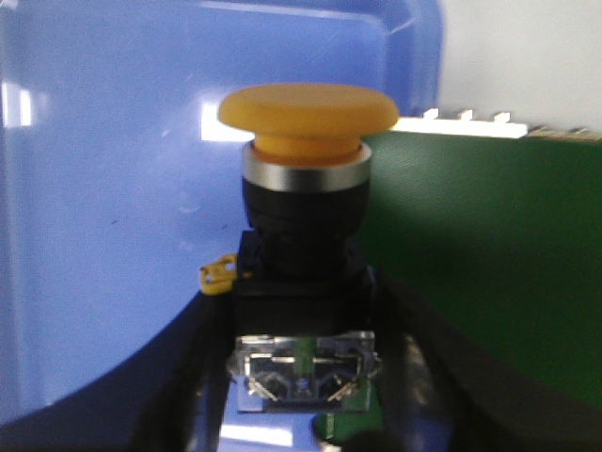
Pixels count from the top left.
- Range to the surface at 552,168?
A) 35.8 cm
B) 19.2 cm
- B
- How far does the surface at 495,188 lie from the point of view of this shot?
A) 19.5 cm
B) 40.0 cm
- A
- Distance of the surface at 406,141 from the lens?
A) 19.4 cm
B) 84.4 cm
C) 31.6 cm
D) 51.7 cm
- A
